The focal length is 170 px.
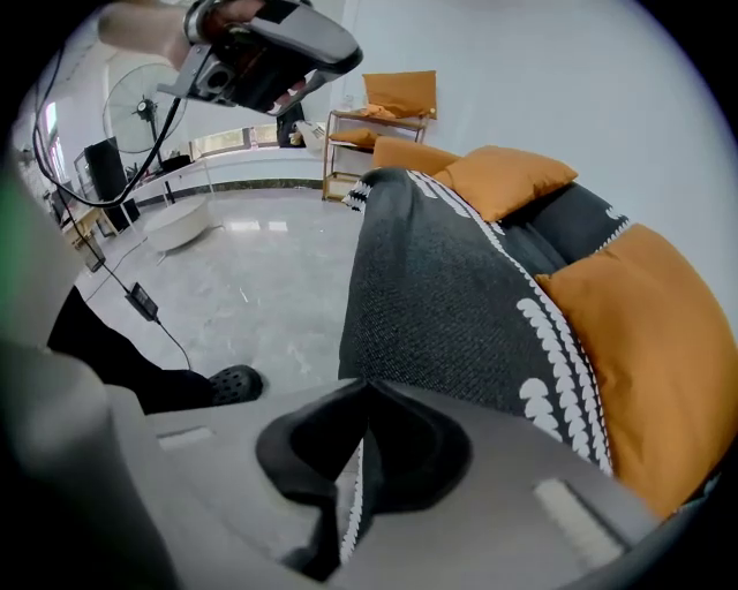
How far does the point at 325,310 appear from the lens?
2.116 feet

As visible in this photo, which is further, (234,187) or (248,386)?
(234,187)

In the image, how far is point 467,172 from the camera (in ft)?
1.87

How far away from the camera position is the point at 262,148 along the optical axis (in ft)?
3.96

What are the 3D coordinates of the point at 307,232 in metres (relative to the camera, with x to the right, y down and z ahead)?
(-0.369, -0.368, 0.997)

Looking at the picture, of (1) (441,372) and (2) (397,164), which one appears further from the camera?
(2) (397,164)

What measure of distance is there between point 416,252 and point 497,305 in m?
0.14

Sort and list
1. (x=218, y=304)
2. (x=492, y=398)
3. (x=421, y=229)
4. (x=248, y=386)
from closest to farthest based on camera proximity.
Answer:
(x=492, y=398) < (x=421, y=229) < (x=248, y=386) < (x=218, y=304)

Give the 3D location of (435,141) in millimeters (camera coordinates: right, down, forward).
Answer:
(567, -1284, 1147)

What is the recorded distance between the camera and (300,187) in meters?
1.49

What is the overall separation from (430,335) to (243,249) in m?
1.03

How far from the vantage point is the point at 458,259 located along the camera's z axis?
26.7cm

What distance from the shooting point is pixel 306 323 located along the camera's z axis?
1.959ft

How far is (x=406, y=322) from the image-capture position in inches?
7.03

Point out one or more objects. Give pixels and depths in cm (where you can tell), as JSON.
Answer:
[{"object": "blanket", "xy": [450, 288], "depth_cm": 21.8}, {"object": "orange cushion", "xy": [398, 90]}, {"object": "floor cable", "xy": [144, 302]}]

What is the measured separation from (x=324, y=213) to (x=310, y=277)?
669mm

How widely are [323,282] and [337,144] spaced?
3.454ft

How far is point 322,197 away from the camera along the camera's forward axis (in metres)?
1.37
